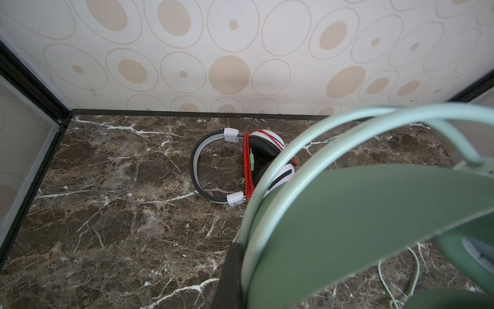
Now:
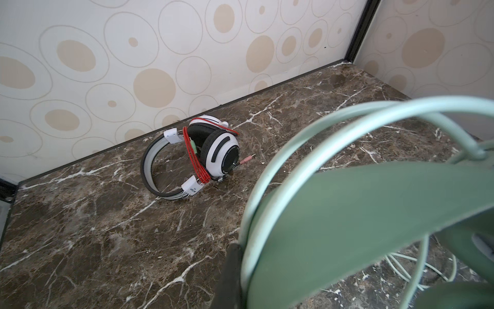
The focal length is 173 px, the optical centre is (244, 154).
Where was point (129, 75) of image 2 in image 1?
[212, 54]
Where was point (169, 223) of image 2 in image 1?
[201, 224]
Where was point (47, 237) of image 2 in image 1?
[87, 182]
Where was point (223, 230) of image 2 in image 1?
hidden
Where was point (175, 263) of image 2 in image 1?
[196, 269]
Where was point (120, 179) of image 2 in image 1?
[165, 153]
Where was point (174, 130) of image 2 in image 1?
[236, 131]
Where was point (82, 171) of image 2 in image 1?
[132, 127]
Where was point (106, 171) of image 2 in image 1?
[154, 138]
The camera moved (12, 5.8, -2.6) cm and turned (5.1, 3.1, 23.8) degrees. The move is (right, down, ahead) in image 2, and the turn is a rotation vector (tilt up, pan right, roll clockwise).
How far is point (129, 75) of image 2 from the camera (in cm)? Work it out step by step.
In image 1: (212, 54)
Lens distortion: small, but non-square pixels can throw off triangulation
Depth ≈ 42.3 cm
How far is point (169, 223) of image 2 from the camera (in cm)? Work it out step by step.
In image 1: (201, 224)
Lens distortion: small
Corrected for the turn = (201, 224) rotated by (-5.1, -3.1, -23.8) degrees = (226, 257)
Parallax in x = 226 - 169 = 57 px
Pixels from centre = 226 - 244 = -18 px
Depth = (focal length * move right - pixels from centre * move ahead) / parallax = (173 * 12 - (-18) * (-2.6)) / 57 = (2076 - 46.8) / 57 = 2029.2 / 57 = 35.6 cm
